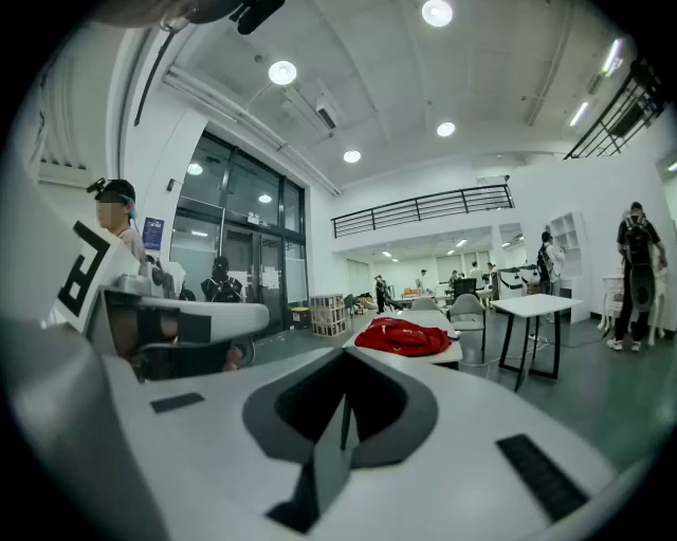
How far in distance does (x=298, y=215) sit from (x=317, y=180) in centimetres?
148.1

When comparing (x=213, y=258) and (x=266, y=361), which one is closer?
(x=266, y=361)

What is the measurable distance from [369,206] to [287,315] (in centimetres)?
443.0

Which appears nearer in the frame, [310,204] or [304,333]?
[304,333]

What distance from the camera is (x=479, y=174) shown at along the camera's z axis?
3.92 meters

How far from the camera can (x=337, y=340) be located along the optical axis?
9.798ft

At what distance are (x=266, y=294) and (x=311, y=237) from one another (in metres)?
2.22

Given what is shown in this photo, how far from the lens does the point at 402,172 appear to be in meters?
5.02

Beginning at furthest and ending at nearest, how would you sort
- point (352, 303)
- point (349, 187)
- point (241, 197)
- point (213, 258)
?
point (349, 187) > point (352, 303) > point (241, 197) > point (213, 258)

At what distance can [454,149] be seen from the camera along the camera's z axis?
4033mm

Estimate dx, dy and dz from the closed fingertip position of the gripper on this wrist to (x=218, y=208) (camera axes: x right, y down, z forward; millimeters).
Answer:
(-2518, -1274, 2483)

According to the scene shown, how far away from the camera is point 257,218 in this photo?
11.407 ft

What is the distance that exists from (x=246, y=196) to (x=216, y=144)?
1487 mm

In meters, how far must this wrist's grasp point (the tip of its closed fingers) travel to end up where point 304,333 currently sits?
3.92

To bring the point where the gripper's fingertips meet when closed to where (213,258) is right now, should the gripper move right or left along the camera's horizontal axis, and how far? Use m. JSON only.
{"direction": "left", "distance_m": 2.510}

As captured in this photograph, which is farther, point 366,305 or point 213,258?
point 366,305

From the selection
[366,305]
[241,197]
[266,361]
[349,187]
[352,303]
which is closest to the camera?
[266,361]

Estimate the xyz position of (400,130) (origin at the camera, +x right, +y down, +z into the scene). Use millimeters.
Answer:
(1767, -4453, 3992)

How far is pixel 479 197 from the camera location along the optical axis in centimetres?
386.7

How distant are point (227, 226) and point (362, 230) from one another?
4067mm

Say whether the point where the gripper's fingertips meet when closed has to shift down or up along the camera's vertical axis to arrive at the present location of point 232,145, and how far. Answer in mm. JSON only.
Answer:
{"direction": "up", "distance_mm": 3066}

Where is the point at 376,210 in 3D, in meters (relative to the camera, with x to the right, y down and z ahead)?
(1.081, -2.050, 5.311)

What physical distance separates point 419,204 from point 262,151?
4.79 m

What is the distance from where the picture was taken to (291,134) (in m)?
3.76

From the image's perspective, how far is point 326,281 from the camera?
17.139 feet

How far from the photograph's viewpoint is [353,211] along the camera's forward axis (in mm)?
5661

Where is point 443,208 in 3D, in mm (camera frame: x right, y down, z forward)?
(3076, -1905, 4347)
